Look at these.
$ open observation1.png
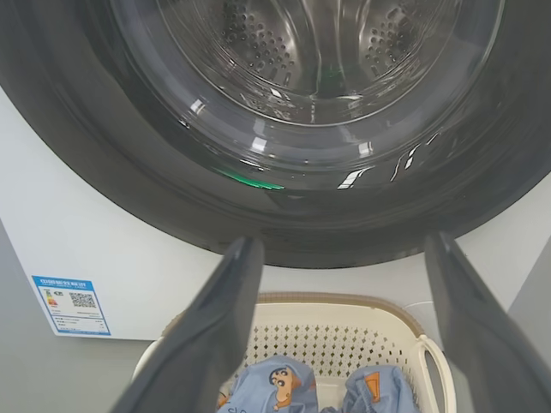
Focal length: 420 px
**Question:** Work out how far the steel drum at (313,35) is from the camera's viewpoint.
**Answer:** 14.5 inches.

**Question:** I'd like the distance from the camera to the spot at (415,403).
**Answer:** 17.6 inches.

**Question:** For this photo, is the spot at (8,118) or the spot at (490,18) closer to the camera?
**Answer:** The spot at (490,18).

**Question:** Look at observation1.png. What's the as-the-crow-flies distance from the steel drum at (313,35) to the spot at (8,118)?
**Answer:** 10.7 inches.

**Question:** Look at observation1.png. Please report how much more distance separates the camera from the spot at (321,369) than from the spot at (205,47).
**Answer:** 7.2 inches.

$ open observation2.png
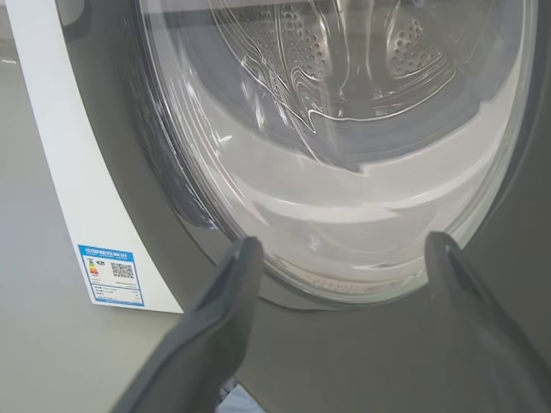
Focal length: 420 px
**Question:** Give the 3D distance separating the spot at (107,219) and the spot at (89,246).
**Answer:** 2.2 inches.

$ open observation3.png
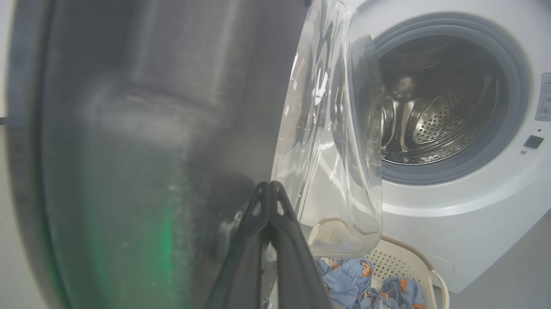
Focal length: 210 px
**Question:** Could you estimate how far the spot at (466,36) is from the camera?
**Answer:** 13.4 inches.

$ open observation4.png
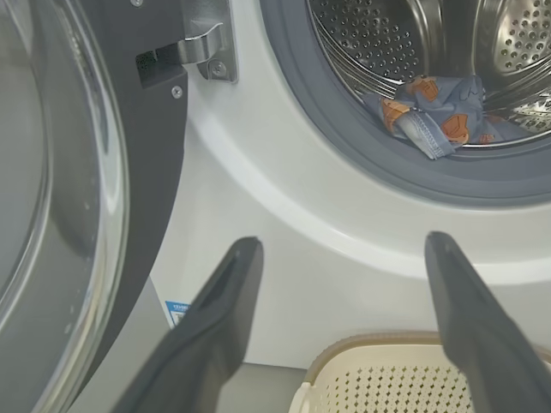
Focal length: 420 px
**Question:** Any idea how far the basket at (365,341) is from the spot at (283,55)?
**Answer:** 11.6 inches.

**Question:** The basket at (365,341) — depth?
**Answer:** 17.2 inches.

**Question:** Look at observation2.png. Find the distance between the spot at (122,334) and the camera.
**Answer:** 24.5 inches.

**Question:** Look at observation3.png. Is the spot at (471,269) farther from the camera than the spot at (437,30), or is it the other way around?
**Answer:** The spot at (471,269).

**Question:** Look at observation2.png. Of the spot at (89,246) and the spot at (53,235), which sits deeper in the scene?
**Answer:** The spot at (53,235).

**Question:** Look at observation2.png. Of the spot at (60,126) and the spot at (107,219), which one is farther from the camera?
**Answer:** The spot at (107,219).

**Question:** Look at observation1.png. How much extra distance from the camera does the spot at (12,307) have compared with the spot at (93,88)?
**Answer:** 11.5 inches.

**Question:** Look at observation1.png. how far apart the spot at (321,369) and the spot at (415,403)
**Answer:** 5.6 inches.

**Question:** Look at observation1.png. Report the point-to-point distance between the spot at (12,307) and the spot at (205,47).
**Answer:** 19.0 inches.

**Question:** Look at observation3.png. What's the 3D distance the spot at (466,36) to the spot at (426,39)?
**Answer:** 2.3 inches.

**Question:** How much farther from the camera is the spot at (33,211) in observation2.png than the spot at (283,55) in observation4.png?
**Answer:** 20.0 inches.

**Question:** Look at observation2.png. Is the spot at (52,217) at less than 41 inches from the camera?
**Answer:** Yep.

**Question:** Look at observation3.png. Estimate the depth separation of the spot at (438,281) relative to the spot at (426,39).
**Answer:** 2.9 inches.

